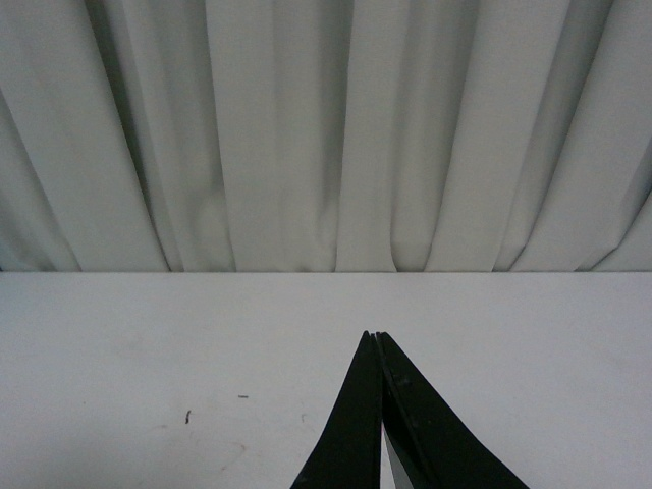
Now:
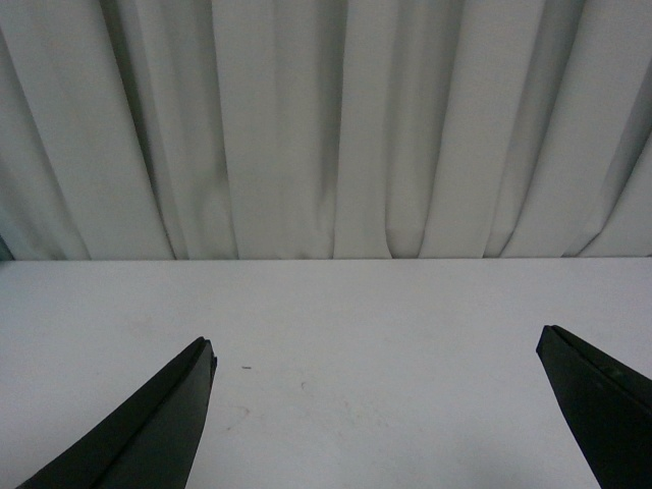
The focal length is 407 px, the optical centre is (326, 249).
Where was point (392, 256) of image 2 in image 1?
[397, 269]
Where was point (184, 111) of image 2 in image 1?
[177, 118]
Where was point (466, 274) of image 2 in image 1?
[475, 290]
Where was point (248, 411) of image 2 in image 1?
[243, 447]
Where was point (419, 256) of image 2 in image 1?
[425, 269]
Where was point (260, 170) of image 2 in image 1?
[258, 181]
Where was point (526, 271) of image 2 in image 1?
[538, 286]
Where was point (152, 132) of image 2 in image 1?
[142, 140]
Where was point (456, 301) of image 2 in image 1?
[465, 320]
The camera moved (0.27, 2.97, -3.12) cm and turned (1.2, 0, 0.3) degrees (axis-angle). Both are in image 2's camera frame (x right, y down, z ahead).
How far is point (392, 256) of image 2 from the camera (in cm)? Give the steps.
Same point in image 1: (397, 269)
Lens distortion: small
Corrected for the turn = (397, 269) rotated by (-1.2, 0, -0.3) degrees = (397, 277)
Disparity in y = 277 - 256 = 21 px
Pixels from centre = 277 - 249 = 28 px
Depth = (focal length * move down - pixels from centre * move ahead) / disparity = (407 * 2.97 - 28 * (-3.12)) / 21 = (1208.79 - (-87.36)) / 21 = 1296.15 / 21 = 61.7 cm
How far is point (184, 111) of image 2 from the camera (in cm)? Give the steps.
Same point in image 1: (177, 118)
Lens distortion: small
Corrected for the turn = (177, 118) rotated by (-1.2, 0, -0.3) degrees = (177, 128)
Disparity in y = 128 - 111 = 17 px
Pixels from centre = 128 - 249 = -121 px
Depth = (focal length * move down - pixels from centre * move ahead) / disparity = (407 * 2.97 - (-121) * (-3.12)) / 17 = (1208.79 - 377.52) / 17 = 831.27 / 17 = 48.9 cm
